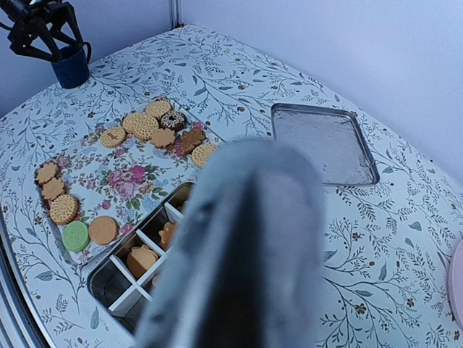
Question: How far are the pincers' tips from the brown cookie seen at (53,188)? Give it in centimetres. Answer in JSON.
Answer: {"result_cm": 35.9}

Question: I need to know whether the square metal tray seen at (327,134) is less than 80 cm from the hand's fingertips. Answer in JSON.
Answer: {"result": true}

